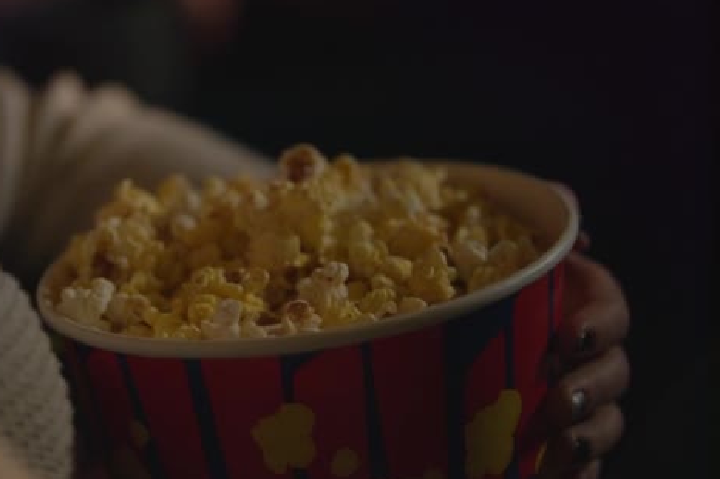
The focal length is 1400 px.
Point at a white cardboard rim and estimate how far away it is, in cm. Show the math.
Pixel: (332, 332)
Edges: (59, 332), (573, 240)
Span in pixels = √((573 − 59)² + (332 − 240)²) = 522 px
Actual span ≈ 18.0 cm
Distance from the camera = focal length × actual span / span in pixels = 1400 × 18.0 / 522 = 48.3 cm
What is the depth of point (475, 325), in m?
0.488
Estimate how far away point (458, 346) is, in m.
0.488
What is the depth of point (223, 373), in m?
0.487
